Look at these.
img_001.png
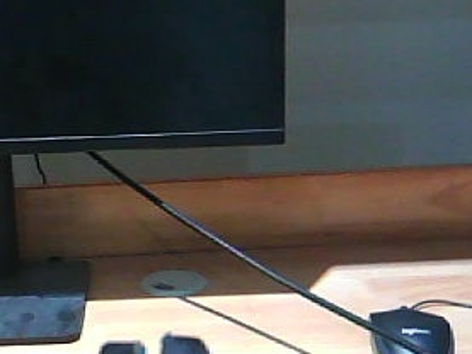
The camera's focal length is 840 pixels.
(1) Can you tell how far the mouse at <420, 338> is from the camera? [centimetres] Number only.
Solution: 64.6
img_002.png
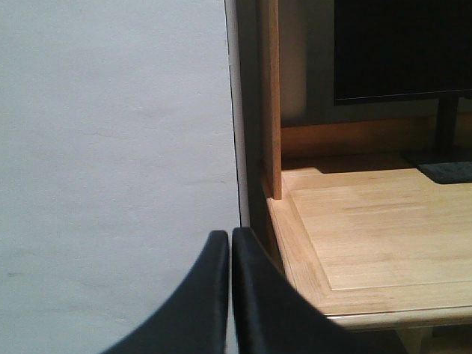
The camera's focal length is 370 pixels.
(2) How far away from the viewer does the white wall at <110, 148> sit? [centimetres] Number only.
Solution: 67.5
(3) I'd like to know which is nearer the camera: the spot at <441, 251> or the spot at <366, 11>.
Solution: spot at <441, 251>
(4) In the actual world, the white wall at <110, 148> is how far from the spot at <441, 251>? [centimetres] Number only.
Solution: 54.9
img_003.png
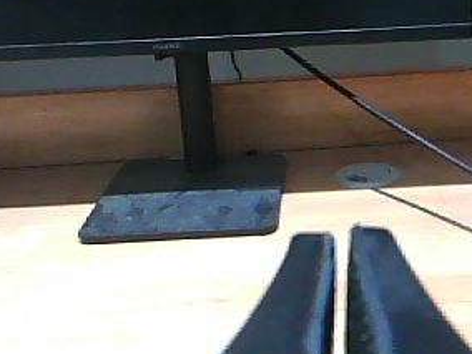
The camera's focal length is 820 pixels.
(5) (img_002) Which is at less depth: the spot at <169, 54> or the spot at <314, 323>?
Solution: spot at <314, 323>
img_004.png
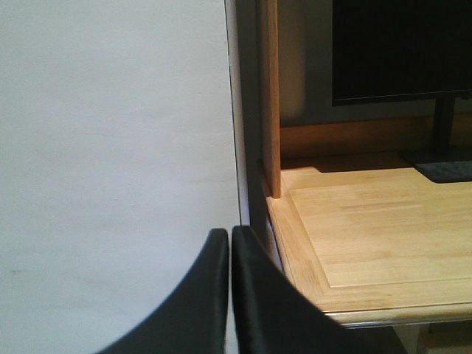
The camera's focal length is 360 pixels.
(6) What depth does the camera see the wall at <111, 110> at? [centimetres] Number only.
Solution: 66.1
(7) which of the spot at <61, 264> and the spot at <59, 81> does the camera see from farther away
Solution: spot at <61, 264>
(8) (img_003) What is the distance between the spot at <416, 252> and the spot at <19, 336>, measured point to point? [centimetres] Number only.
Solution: 30.3
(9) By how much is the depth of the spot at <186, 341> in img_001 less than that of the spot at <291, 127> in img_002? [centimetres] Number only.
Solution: 75.6
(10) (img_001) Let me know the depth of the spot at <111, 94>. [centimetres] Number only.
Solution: 69.4
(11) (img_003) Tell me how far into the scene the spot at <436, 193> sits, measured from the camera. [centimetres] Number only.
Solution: 76.8
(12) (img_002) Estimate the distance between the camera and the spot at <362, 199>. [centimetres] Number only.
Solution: 66.5
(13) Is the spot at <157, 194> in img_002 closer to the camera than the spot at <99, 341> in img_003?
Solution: no
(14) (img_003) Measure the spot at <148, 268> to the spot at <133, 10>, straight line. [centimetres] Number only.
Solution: 21.4
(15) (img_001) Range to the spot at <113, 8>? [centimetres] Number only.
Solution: 68.1
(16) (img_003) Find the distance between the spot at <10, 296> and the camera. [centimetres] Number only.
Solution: 66.5
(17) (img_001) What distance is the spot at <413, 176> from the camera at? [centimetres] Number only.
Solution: 93.1
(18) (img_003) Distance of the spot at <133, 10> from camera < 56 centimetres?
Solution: no
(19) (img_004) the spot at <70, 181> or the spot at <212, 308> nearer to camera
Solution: spot at <212, 308>
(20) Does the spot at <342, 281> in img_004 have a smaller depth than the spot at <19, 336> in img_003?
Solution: yes
